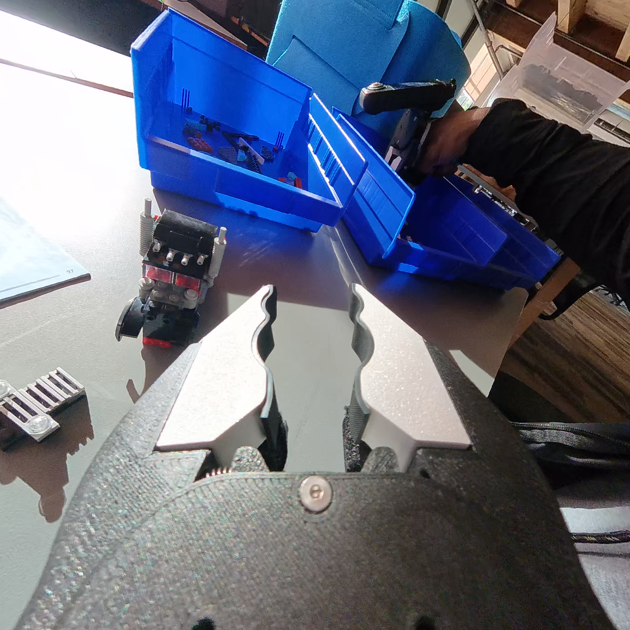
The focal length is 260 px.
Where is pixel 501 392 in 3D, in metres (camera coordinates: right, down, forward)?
(0.251, 0.104, 0.355)

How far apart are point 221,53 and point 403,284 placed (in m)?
0.43

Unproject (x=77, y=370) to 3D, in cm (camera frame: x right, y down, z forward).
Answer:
(-12.4, 2.9, 13.9)

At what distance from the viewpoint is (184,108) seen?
0.41m

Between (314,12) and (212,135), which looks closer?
(212,135)

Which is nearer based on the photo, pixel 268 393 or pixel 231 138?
pixel 268 393

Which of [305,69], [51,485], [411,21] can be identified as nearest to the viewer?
[51,485]

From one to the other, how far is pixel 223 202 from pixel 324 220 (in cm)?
11.3

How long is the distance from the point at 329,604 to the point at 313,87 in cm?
66.9

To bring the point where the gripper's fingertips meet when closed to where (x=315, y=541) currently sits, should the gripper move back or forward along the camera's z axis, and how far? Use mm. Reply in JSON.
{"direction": "back", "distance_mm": 108}

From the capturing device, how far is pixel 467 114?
37.1 cm

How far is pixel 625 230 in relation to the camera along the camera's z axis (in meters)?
0.29

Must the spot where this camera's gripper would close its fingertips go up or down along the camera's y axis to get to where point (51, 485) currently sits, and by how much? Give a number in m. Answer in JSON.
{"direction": "down", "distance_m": 0.087}

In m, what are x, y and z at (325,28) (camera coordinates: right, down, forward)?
(0.018, -0.500, 0.461)

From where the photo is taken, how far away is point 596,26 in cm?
473.3

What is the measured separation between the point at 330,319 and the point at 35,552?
0.705 ft

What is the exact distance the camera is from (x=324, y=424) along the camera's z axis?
0.597 feet

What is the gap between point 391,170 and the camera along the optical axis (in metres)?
0.31

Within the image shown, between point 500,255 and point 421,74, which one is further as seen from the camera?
point 500,255

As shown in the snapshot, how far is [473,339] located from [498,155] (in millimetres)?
257

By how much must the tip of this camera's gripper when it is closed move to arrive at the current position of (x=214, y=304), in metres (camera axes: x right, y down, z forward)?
(-0.079, 0.008, 0.053)

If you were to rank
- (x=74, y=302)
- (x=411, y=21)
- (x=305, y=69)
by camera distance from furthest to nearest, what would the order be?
(x=305, y=69), (x=411, y=21), (x=74, y=302)

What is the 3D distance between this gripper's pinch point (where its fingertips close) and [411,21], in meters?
0.52

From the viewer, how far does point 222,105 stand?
1.405 ft

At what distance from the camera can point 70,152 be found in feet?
0.79

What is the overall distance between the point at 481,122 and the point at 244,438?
485 mm

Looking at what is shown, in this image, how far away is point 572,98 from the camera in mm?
1128
